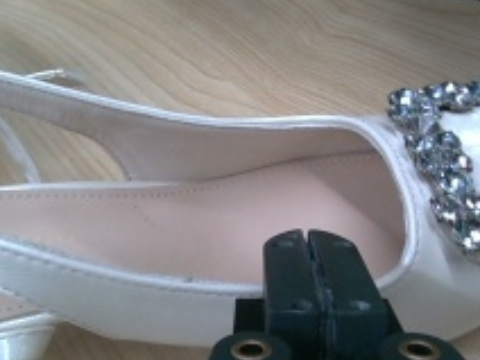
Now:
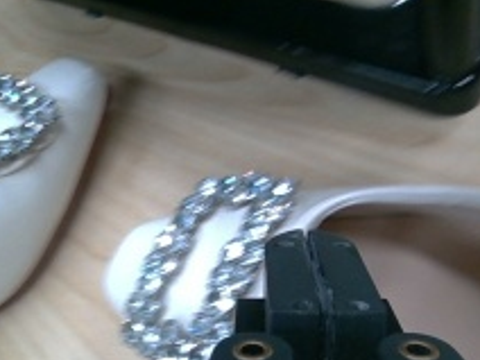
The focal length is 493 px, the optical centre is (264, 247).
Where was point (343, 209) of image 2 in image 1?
out of view
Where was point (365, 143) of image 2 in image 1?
out of view
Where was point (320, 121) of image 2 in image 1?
out of view
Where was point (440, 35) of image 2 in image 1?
out of view
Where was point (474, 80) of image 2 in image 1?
out of view
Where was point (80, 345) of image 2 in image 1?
out of view
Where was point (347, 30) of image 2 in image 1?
out of view
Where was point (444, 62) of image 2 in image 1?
out of view
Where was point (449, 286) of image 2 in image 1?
out of view
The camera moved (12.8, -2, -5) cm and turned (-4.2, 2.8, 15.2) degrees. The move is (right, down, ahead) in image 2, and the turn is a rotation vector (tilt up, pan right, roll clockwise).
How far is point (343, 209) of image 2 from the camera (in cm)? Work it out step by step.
Same point in image 1: out of view, so can't triangulate
Depth by eye ≈ 15.7 cm
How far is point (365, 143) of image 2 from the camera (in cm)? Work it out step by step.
Same point in image 1: out of view, so can't triangulate
Depth by eye ≈ 17.0 cm
